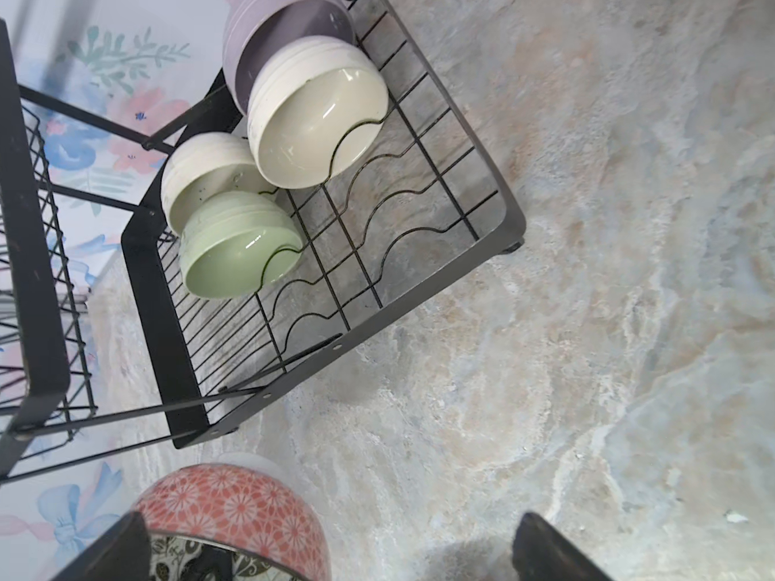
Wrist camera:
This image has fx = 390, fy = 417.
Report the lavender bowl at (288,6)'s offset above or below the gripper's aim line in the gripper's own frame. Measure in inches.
6.0 inches up.
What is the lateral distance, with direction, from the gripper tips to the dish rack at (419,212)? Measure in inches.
2.7 inches to the right.
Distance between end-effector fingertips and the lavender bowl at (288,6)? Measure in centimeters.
Around 33.6 centimeters.
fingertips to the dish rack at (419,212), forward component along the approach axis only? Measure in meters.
Around 0.277 meters.
